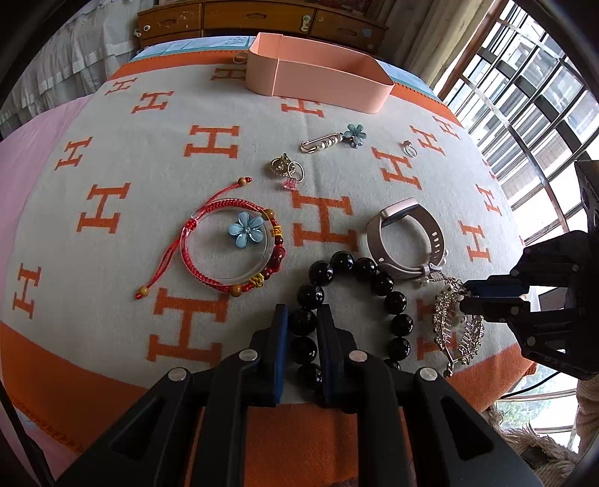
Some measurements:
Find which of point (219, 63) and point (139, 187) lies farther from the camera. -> point (219, 63)
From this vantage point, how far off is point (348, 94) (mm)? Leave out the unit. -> 211
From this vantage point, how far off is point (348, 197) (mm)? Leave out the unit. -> 171
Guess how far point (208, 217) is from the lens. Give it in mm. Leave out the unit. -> 142
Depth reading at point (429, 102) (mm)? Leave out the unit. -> 320
